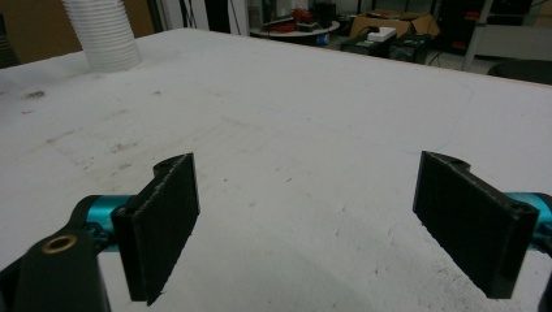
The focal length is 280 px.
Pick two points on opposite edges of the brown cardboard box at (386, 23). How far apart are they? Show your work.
True size ≈ 46.3 cm
Endpoints: (353, 23), (435, 23)
Size in pixels = 435 - 353 = 82 px
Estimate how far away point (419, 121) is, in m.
0.243
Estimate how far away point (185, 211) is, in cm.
8.9
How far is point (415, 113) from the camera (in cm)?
25.5
